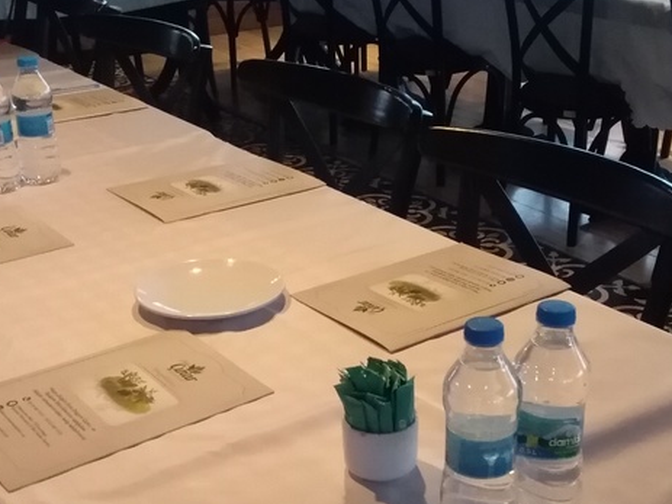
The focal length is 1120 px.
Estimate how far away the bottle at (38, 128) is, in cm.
192.6
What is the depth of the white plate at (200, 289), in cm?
143.4
